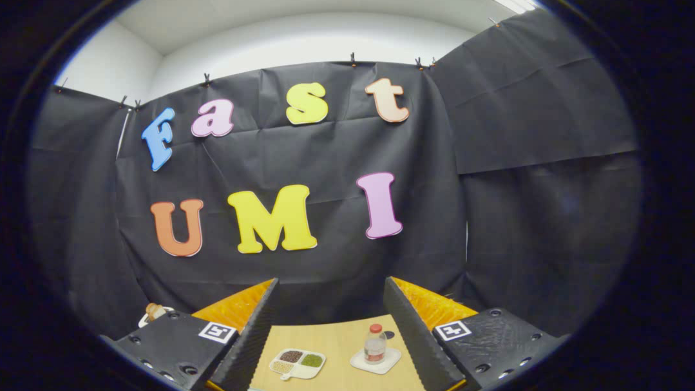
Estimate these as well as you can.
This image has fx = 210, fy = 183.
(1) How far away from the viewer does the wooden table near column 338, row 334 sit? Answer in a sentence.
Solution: In camera coordinates, the wooden table near column 338, row 334 has a depth of 61.7 cm.
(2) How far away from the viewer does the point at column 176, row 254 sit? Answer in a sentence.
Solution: In camera coordinates, the point at column 176, row 254 has a depth of 67.0 cm.
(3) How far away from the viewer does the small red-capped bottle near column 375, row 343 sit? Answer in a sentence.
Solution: In camera coordinates, the small red-capped bottle near column 375, row 343 has a depth of 38.2 cm.
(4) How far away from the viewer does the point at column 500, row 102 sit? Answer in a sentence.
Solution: In camera coordinates, the point at column 500, row 102 has a depth of 58.2 cm.
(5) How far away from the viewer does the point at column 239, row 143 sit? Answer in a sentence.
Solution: In camera coordinates, the point at column 239, row 143 has a depth of 78.5 cm.
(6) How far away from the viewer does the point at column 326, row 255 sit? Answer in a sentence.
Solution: In camera coordinates, the point at column 326, row 255 has a depth of 81.2 cm.
